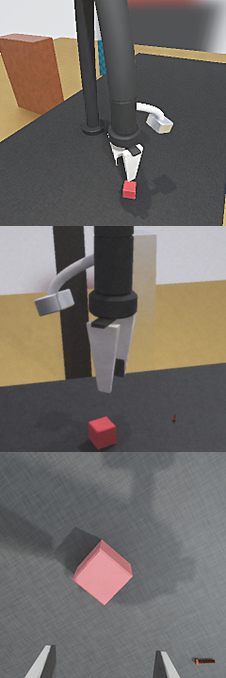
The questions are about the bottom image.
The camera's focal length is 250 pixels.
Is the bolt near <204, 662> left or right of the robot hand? Right
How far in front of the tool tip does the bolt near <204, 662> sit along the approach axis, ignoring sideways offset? 3.5 inches
